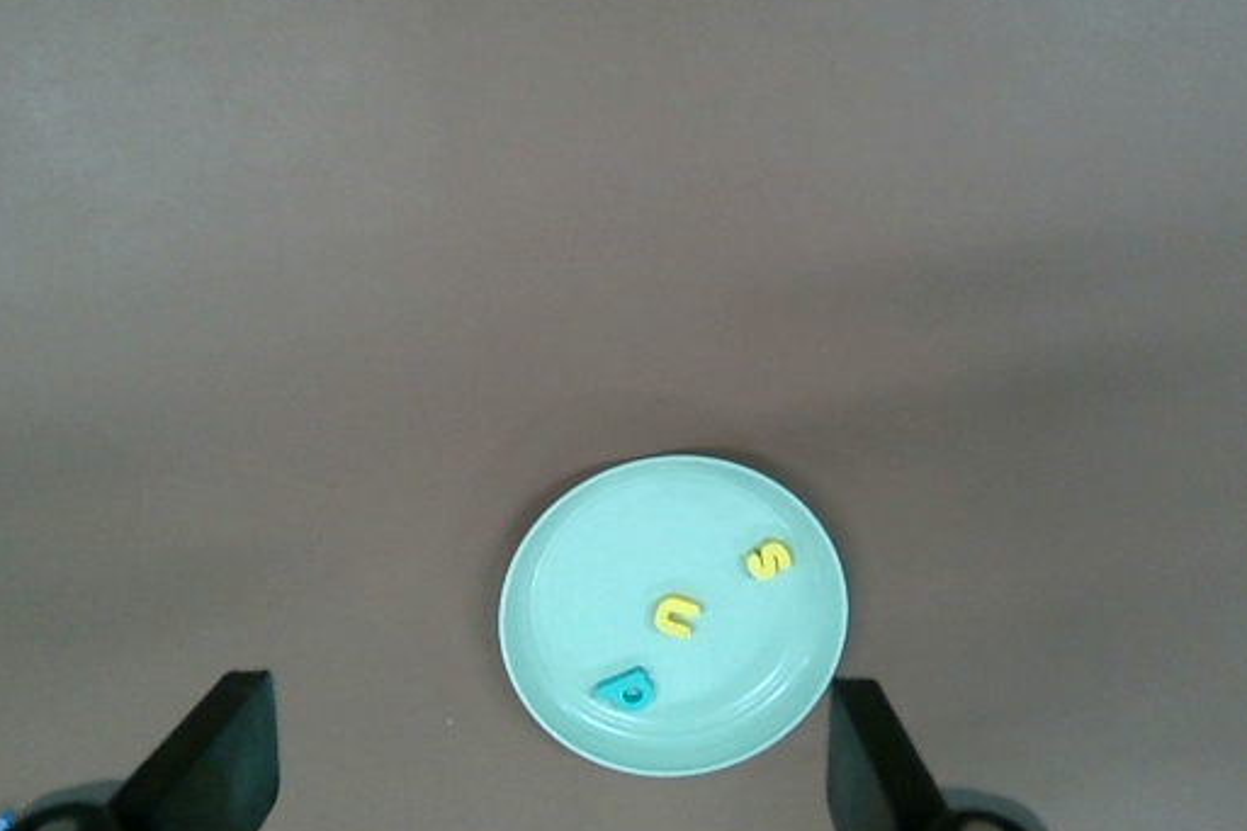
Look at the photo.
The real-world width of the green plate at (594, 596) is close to 19.8 cm.
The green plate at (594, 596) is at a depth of 54.6 cm.
